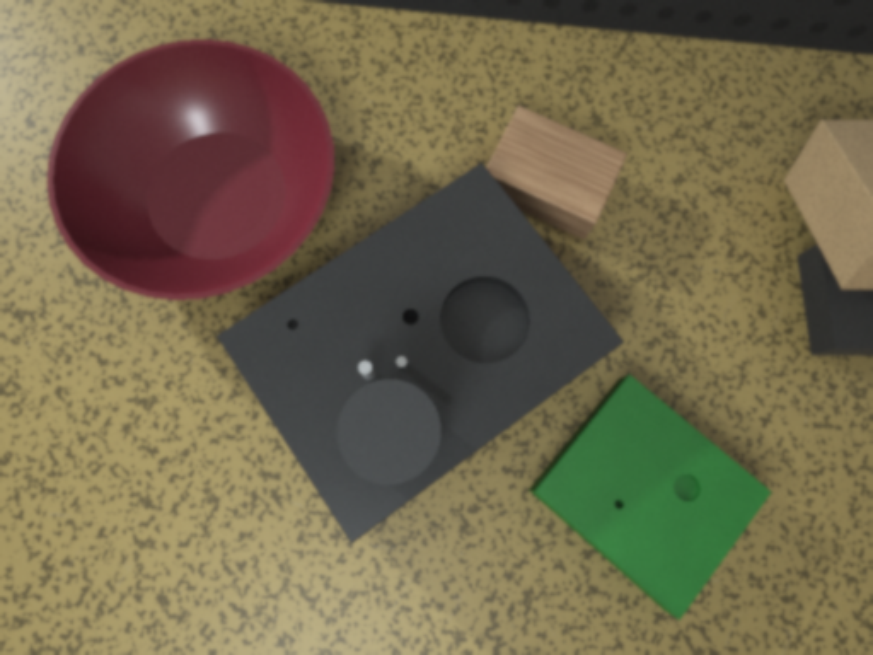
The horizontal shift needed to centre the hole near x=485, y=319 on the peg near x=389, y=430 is 2.6 inches.
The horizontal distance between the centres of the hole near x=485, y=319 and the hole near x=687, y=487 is 4.7 inches.
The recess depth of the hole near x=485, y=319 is 0.4 inches.
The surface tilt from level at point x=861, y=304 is 0°.
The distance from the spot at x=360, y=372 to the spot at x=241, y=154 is 6.2 inches.
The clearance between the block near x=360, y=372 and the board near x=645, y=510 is 0.6 inches.
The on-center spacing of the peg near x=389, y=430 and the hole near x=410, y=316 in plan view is 2.1 inches.
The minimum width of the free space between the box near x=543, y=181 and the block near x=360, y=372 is 0.2 inches.
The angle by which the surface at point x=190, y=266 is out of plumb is 51°.
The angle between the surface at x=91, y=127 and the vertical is 29°.
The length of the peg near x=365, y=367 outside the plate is 0.7 inches.
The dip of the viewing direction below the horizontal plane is 77°.
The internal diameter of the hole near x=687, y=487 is 0.5 inches.
